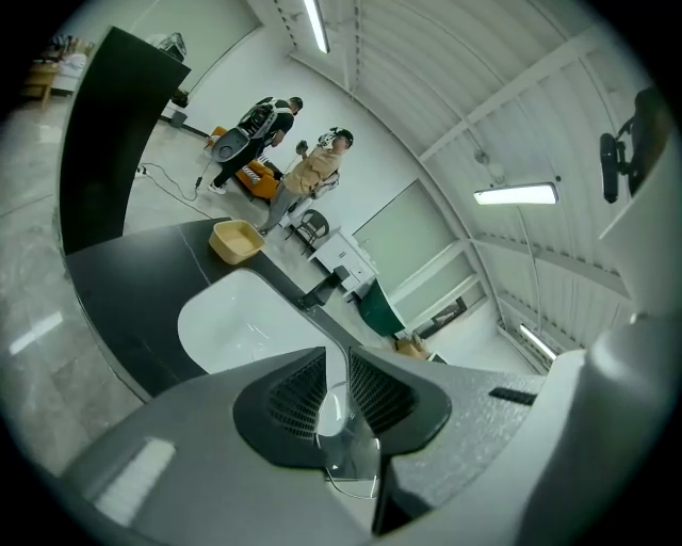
Compute the norm of the vector from the surface at (x=469, y=358) to the surface at (x=379, y=220).
A: 15.9 ft
B: 7.9 ft
Answer: A: 15.9 ft
In this picture, how far from the camera is the surface at (x=308, y=125)?
A: 16.6 ft
B: 8.3 ft
Answer: B: 8.3 ft
Let me know the depth of the surface at (x=456, y=287).
A: 5.8 ft
B: 21.2 ft
C: 11.1 ft
Answer: C: 11.1 ft
